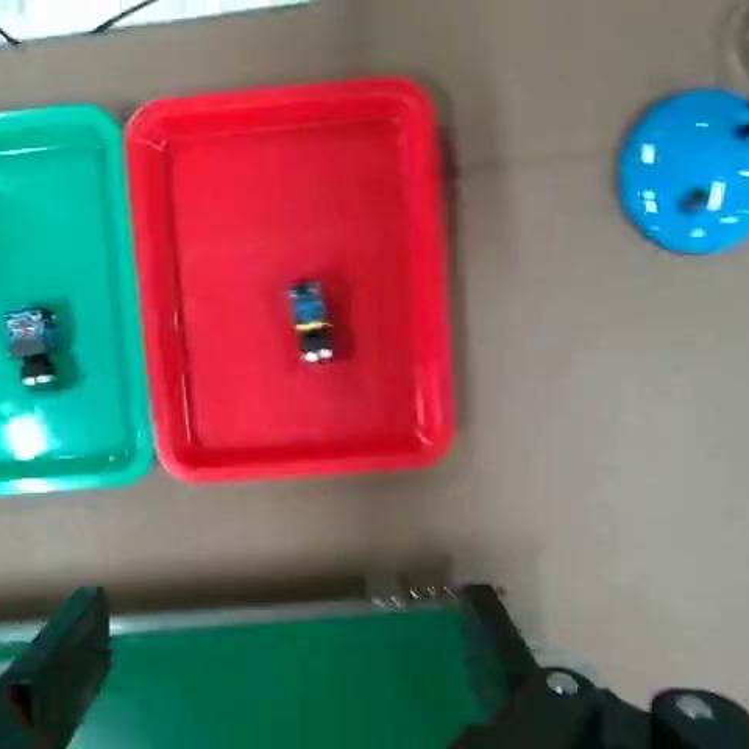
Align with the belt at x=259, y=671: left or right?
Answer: left
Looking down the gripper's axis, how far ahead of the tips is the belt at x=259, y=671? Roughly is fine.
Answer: 327 millimetres
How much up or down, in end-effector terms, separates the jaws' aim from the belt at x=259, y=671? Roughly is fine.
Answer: 234 millimetres down
